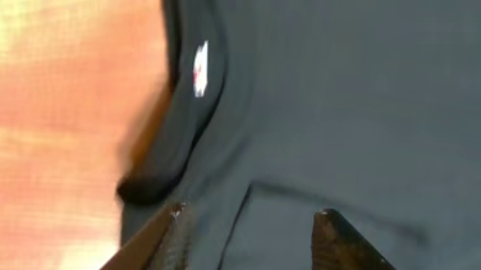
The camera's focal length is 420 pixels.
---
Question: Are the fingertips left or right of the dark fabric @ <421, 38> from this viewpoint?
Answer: Left

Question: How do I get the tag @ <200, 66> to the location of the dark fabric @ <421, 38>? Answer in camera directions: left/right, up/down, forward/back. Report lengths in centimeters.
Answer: 15.6 cm right, 2.1 cm up and 1.9 cm forward

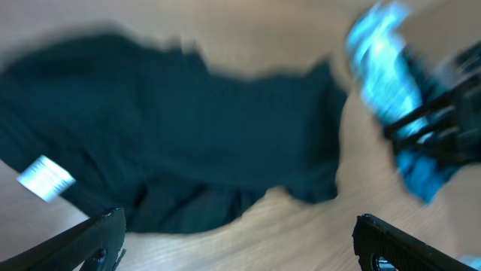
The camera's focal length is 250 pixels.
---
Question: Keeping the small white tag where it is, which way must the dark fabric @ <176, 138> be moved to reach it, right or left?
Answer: Left

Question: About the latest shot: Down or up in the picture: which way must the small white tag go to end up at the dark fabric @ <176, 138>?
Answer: Up

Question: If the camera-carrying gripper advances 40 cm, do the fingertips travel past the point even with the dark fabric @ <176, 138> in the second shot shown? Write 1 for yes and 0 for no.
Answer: 1

